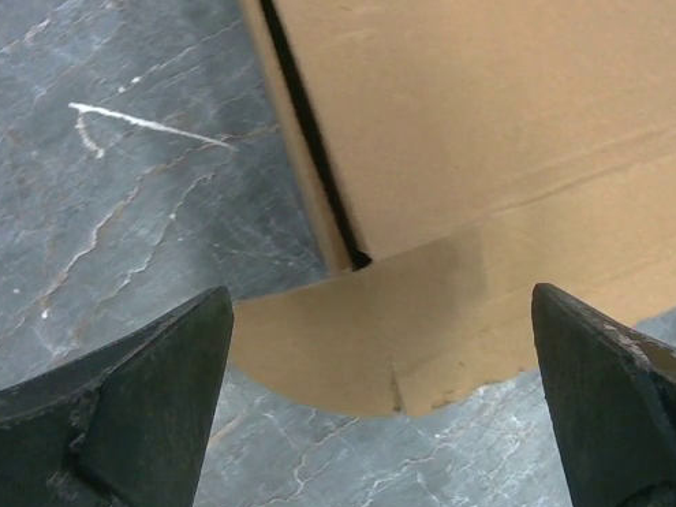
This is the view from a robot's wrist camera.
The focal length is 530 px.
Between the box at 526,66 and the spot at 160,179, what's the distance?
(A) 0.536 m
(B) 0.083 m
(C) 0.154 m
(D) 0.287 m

C

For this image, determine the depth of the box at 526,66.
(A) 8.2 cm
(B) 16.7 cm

B

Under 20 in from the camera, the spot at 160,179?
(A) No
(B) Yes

B

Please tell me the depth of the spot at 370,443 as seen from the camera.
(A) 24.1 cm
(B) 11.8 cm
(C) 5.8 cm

A

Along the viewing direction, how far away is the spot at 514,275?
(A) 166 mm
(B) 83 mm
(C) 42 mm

A

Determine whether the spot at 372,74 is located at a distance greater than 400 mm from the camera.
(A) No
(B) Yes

A

